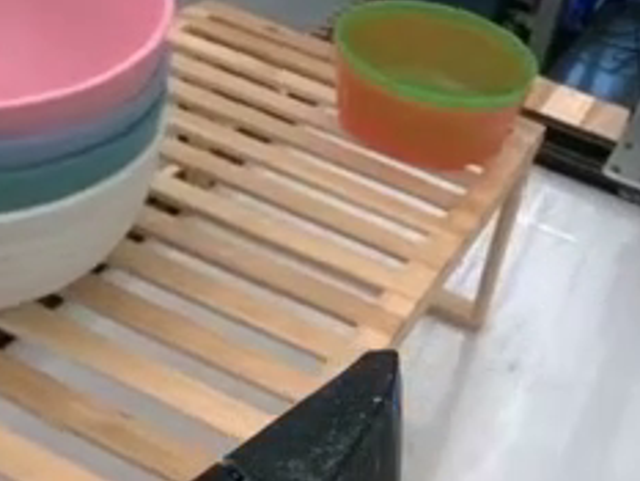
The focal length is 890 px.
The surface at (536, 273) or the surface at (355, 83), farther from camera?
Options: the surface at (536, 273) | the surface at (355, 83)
the surface at (536, 273)
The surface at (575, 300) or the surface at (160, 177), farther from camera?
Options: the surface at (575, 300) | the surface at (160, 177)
the surface at (575, 300)
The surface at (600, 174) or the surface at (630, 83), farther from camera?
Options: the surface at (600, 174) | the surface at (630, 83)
the surface at (630, 83)
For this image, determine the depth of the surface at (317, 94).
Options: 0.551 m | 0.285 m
0.551 m
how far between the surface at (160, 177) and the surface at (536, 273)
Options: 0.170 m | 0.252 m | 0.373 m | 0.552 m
0.373 m
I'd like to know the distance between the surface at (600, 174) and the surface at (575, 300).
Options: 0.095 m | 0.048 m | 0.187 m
0.187 m
